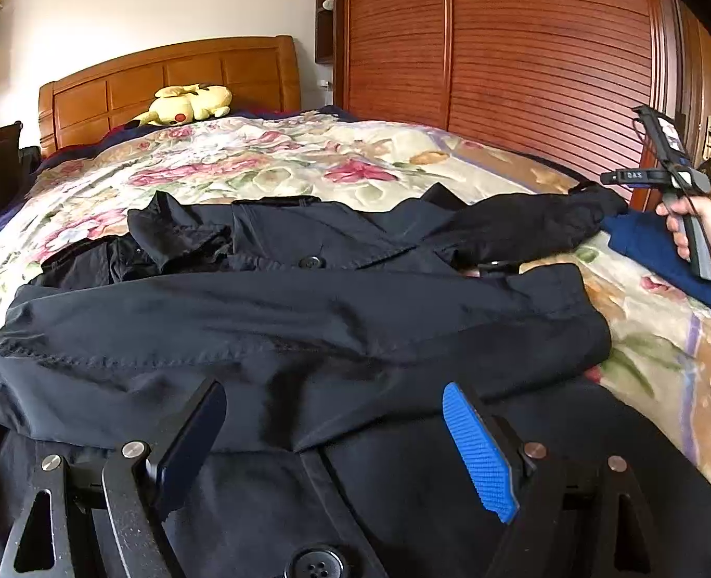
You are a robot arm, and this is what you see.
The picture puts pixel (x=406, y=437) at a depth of 14.6 centimeters.
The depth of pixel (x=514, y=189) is 51.7 centimeters.
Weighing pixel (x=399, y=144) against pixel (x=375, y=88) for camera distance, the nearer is pixel (x=399, y=144).
